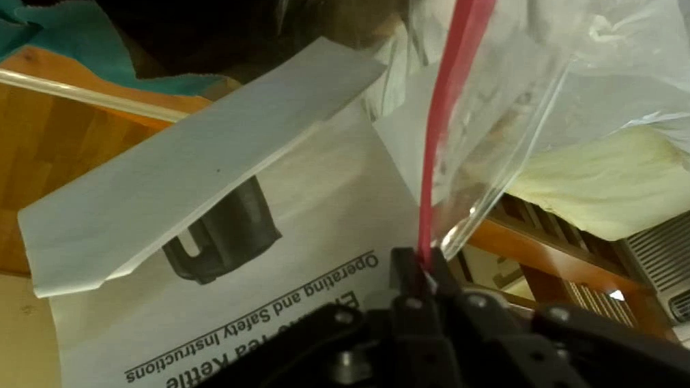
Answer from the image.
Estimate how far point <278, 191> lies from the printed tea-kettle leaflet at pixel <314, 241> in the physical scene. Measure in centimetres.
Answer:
2.4 cm.
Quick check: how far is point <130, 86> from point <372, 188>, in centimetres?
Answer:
19.8 cm.
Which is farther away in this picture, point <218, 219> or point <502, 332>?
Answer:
Point <218, 219>.
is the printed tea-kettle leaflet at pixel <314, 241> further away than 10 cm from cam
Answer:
Yes.
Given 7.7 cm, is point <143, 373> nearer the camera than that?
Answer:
No.
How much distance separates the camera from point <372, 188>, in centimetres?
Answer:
18.6 cm.
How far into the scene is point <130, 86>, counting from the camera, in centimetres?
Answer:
30.8 cm.
